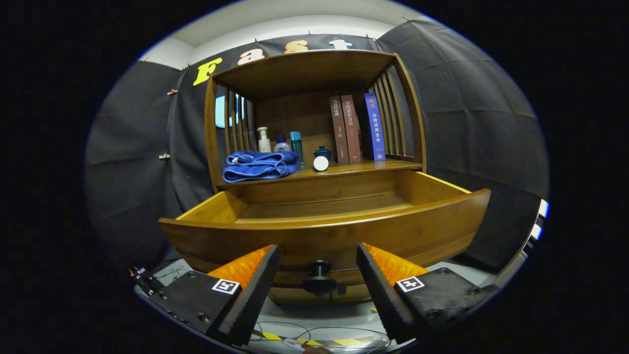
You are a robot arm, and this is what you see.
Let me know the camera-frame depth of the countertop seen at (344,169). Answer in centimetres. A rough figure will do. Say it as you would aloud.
thirty-seven centimetres

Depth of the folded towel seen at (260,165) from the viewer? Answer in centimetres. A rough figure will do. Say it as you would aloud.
thirty-six centimetres

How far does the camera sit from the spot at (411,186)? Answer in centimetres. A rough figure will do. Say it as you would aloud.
thirty-six centimetres

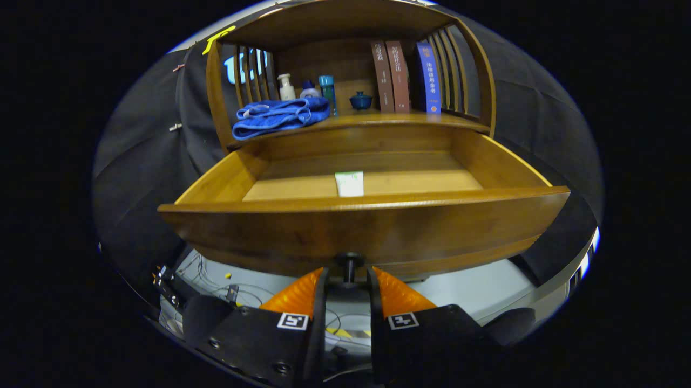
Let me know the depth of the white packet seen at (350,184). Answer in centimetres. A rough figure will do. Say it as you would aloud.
thirty centimetres

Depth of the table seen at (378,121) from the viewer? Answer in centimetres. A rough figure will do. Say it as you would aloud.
twenty-five centimetres

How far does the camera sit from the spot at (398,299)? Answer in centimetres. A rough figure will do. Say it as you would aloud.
nine centimetres

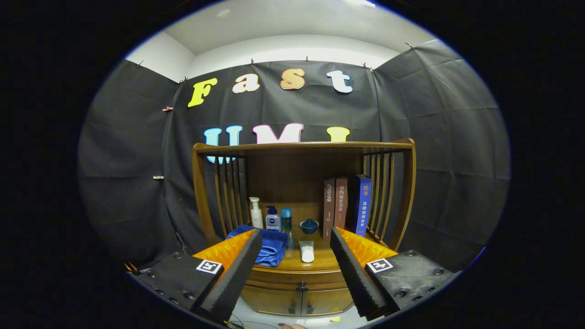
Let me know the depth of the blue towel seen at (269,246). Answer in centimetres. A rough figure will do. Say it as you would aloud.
thirty-seven centimetres

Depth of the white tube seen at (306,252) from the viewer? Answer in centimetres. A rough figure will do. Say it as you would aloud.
thirty-nine centimetres

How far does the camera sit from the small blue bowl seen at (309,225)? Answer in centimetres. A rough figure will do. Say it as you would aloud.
fifty-four centimetres

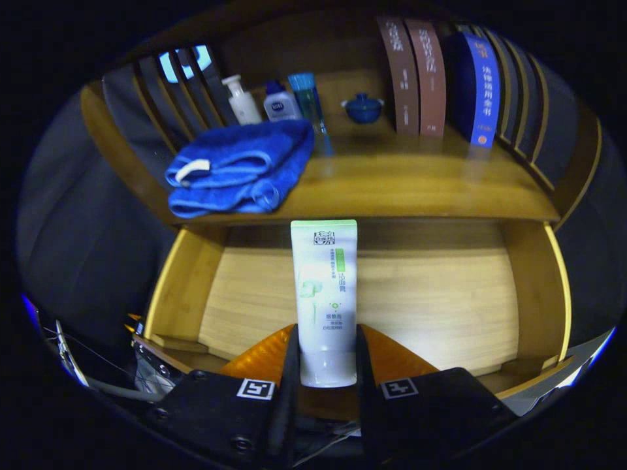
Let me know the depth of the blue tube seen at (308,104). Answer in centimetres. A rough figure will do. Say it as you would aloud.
twenty-eight centimetres

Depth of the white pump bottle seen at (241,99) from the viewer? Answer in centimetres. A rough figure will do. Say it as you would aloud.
twenty-eight centimetres

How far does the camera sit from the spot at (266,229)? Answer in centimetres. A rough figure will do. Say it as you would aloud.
thirty-six centimetres

